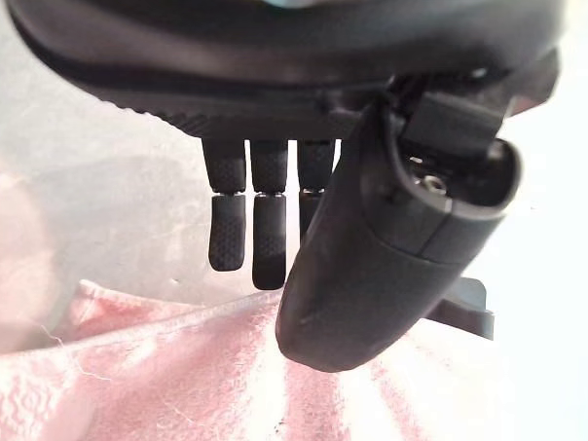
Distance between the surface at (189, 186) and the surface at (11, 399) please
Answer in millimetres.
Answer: 180 millimetres.
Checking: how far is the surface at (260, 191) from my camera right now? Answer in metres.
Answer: 0.142 metres.
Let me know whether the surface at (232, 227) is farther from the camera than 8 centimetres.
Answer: Yes.
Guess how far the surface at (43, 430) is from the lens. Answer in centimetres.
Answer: 15.3 centimetres.
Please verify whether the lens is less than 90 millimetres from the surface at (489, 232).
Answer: Yes.
